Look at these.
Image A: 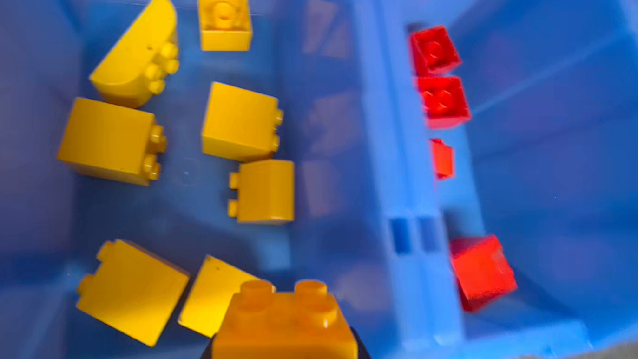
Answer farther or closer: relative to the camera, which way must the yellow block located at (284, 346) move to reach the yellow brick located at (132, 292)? Farther.
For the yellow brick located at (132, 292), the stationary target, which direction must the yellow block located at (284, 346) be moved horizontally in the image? Left.
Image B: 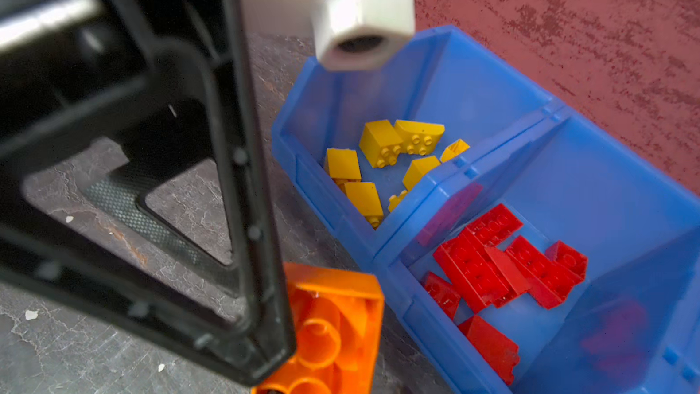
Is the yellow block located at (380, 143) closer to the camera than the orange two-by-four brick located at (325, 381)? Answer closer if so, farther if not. Farther.
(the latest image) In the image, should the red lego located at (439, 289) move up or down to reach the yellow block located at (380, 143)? Up.
